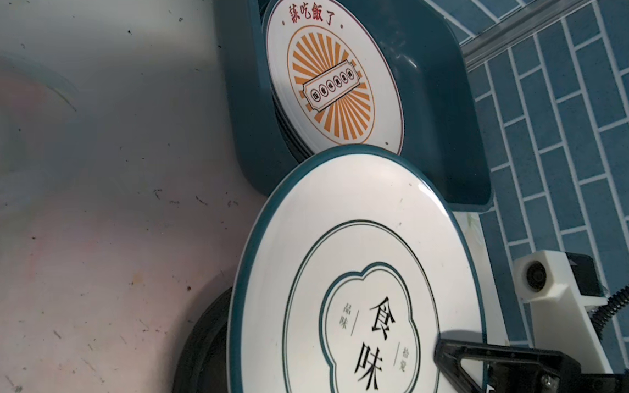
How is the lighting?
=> The lighting is rather dim and uneven, with shadows on the table.
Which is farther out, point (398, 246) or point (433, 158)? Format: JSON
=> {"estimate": "point (433, 158)"}
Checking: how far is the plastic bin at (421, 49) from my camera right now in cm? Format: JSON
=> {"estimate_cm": 51.5}
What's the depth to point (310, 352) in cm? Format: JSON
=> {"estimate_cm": 16.9}
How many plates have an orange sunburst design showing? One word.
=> One
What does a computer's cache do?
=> Stores frequently used data for quick access
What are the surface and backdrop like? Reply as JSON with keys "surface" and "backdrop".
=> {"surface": "pale, marked tabletop", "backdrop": "blue brick pattern with white lines"}
